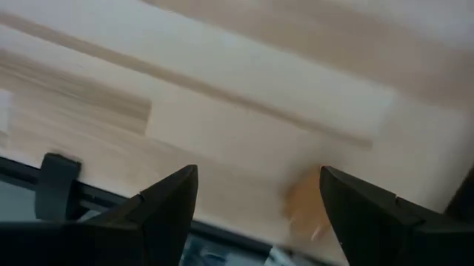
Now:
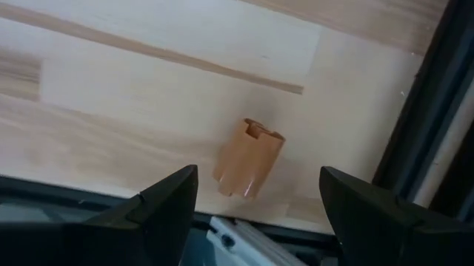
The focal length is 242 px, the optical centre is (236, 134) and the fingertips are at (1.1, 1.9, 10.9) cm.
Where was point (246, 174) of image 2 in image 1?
[314, 220]
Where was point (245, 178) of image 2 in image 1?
[315, 223]
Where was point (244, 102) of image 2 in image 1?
[315, 151]
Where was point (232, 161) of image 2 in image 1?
[304, 206]
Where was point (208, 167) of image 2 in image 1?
[277, 205]
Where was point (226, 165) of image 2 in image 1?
[296, 207]
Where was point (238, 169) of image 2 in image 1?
[309, 214]
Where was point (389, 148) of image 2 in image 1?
[455, 198]
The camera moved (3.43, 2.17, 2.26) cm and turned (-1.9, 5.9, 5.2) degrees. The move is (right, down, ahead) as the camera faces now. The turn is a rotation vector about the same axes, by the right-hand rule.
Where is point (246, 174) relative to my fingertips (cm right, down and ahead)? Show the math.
Same point in image 1: (314, 220)
Lens distortion: small
Corrected for the turn = (314, 220) rotated by (1.9, -5.9, -5.2) degrees = (293, 203)
Parallax in x = 293 − 246 = 47 px
Pixels from centre = 293 − 236 = 57 px
Depth = (focal length × move right − pixels from centre × move ahead) / parallax = (242 × 3.43 − 57 × 2.26) / 47 = (830.06 − 128.82) / 47 = 701.24 / 47 = 14.9 cm
Right of the camera = (x − centre x) × depth / focal length = (246 − 236) × 14.9 / 242 = 0.6 cm
Down from the camera = (y − centre y) × depth / focal length = (174 − 134) × 14.9 / 242 = 2.5 cm
Offset = (right, down, depth) − fingertips = (0.6, 2.5, 14.9) − (1.1, 1.9, 10.9) = (-0.5, 0.6, 4.0) cm
Between the fingers? no
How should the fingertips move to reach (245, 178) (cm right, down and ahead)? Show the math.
Same point in image 1: (315, 223)
Lens distortion: small
Corrected for the turn = (315, 223) rotated by (1.9, -5.9, -5.2) degrees = (295, 206)
Parallax in x = 295 − 245 = 50 px
Pixels from centre = 295 − 236 = 59 px
Depth = (focal length × move right − pixels from centre × move ahead) / parallax = (242 × 3.43 − 59 × 2.26) / 50 = (830.06 − 133.34) / 50 = 696.72 / 50 = 13.9 cm
Right of the camera = (x − centre x) × depth / focal length = (245 − 236) × 13.9 / 242 = 0.5 cm
Down from the camera = (y − centre y) × depth / focal length = (178 − 134) × 13.9 / 242 = 2.5 cm
Offset = (right, down, depth) − fingertips = (0.5, 2.5, 13.9) − (1.1, 1.9, 10.9) = (-0.6, 0.6, 3.0) cm
Between the fingers? no
